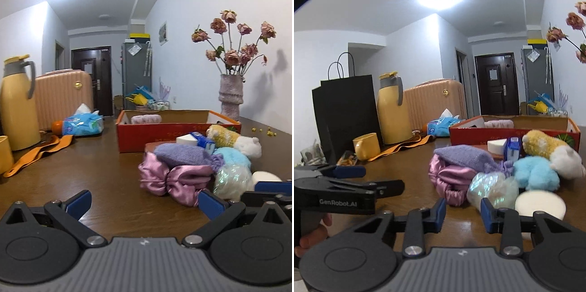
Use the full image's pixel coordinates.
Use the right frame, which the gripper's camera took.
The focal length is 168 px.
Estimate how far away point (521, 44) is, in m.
3.68
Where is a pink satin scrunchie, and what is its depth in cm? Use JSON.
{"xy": [450, 180], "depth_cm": 24.8}
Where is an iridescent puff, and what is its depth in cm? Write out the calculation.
Pixel: (492, 186)
Edges: (467, 192), (518, 190)
Size in the image = √((518 − 467)² + (192 − 190)²) = 51 px
Actual size ≈ 6.3 cm
Distance from the camera = focal length × actual size ÷ size in the image = 168 × 6.3 ÷ 51 = 20.8 cm
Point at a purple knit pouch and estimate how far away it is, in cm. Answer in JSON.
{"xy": [463, 157], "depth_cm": 26.5}
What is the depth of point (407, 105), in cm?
77.9
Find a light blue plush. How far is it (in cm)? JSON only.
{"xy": [535, 173], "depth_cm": 24.2}
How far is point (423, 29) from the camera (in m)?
2.43
